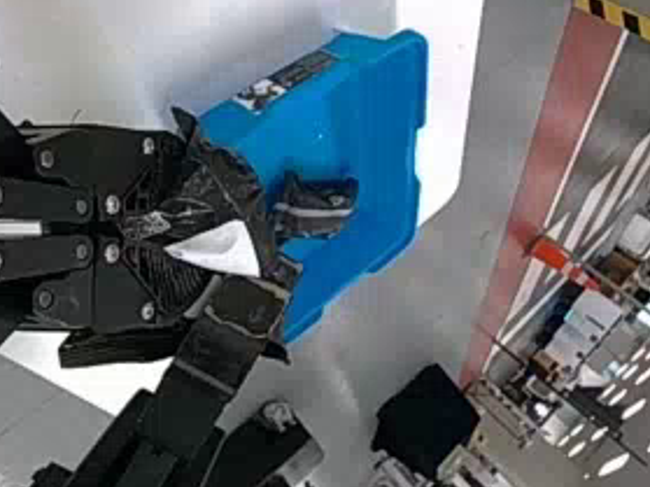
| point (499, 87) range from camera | 240 centimetres |
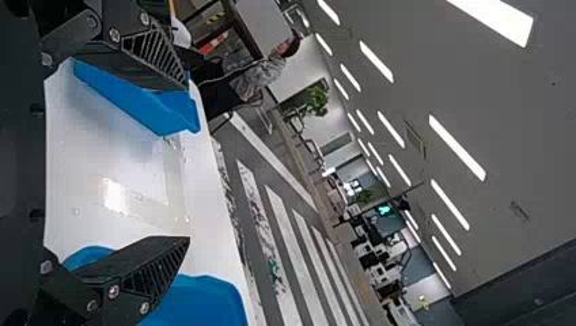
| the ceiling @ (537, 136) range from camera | 272 centimetres |
